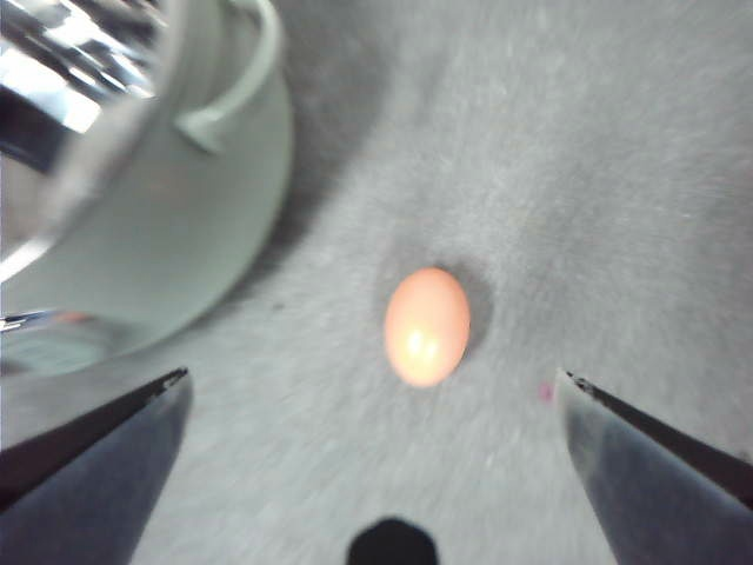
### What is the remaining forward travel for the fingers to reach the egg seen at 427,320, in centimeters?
11.7 cm.

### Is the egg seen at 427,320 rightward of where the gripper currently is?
Yes.

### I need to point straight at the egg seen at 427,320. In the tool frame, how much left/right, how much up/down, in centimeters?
Right: 2.1 cm, down: 3.9 cm.

